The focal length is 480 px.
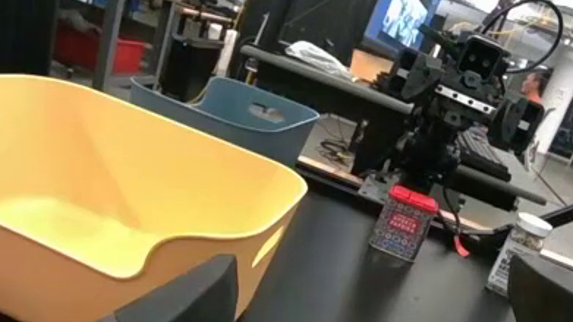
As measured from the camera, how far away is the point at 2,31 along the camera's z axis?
2.797 metres

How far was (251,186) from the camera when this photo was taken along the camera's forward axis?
1.410ft

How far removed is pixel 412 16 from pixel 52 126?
117.0 centimetres

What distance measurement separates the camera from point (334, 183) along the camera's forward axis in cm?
78.8

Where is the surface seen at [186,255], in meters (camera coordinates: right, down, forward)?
(-0.054, 0.052, 0.264)

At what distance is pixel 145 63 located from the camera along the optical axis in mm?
3621

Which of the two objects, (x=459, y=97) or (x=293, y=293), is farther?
(x=459, y=97)

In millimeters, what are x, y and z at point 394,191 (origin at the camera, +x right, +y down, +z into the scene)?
(141, 39, 602)

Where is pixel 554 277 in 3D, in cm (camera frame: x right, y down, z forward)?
(5.1, 2.2, 8.4)

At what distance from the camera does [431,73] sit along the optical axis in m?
0.551

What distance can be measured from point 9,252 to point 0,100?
18.5 cm

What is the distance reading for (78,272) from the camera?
281mm

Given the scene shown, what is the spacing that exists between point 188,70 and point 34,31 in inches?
73.71

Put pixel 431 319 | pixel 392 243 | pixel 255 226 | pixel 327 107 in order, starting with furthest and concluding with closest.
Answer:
pixel 327 107
pixel 392 243
pixel 431 319
pixel 255 226

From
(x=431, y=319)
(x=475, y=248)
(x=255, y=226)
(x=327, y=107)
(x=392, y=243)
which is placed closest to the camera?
(x=255, y=226)

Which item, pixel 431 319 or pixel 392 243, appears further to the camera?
pixel 392 243

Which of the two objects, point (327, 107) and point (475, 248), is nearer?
point (475, 248)

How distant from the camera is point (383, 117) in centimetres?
109.3

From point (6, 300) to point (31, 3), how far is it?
2.796m

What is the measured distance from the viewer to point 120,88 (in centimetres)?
335.7

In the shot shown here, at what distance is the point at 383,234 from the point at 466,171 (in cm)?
49.9

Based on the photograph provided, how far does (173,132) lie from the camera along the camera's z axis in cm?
44.6
